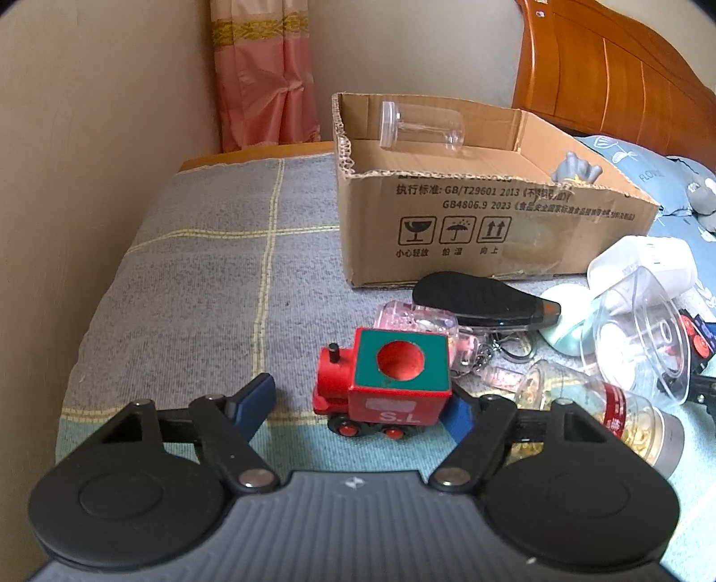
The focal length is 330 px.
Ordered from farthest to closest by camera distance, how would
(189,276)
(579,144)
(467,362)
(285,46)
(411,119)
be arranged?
(285,46) → (411,119) → (579,144) → (189,276) → (467,362)

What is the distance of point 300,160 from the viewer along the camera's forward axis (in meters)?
0.341

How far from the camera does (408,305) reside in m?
0.162

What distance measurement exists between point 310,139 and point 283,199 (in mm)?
636

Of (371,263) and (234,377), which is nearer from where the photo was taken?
(234,377)

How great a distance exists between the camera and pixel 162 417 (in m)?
0.085

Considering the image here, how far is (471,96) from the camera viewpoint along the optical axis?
3.123ft

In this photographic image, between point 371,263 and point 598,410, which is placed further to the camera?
point 371,263

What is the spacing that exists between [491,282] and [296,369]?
0.391ft

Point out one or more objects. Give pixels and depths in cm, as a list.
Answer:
- red toy train (381, 384): 10.7 cm
- bed (188, 268): 21.3 cm

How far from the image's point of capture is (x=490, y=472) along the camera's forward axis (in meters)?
0.063

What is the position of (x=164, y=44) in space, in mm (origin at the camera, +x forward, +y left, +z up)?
(343, 302, 407)

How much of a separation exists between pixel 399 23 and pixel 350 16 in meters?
0.155

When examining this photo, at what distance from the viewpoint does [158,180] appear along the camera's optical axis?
0.409m

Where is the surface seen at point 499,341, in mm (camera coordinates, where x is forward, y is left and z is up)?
(177, -83, -23)

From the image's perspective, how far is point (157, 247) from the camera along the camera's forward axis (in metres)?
0.229

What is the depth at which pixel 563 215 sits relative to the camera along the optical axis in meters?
0.173

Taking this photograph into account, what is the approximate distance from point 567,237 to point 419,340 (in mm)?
148
